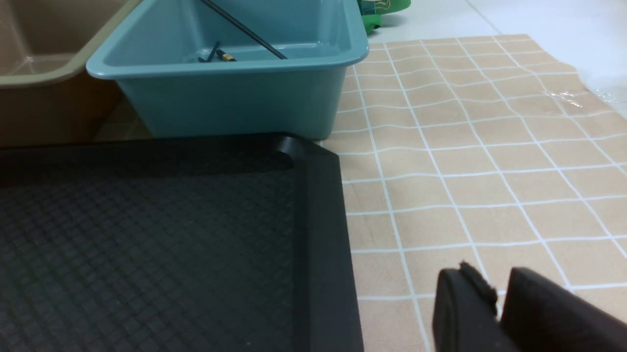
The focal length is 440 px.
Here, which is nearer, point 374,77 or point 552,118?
point 552,118

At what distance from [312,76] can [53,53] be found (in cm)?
44.1

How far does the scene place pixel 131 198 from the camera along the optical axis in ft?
1.218

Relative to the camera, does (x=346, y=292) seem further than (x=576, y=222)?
No

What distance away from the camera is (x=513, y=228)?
320 mm

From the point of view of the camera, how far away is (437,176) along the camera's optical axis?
372mm

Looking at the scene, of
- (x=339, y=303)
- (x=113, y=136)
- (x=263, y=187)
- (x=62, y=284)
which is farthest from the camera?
(x=113, y=136)

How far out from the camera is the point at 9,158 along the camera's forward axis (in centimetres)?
40.3

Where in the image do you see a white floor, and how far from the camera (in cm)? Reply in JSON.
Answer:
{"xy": [563, 29], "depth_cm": 59.3}

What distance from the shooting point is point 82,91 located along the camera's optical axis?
420mm

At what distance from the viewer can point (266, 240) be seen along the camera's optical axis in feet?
1.055

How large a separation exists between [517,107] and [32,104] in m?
0.452

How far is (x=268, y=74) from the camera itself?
354mm

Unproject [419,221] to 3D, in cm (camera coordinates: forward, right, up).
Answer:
(33.2, 7.2, -2.8)

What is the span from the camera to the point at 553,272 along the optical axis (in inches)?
11.32

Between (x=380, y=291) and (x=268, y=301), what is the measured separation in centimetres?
7.2

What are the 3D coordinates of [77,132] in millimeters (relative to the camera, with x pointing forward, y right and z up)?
(424, -233, 49)

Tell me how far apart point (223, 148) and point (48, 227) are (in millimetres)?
152
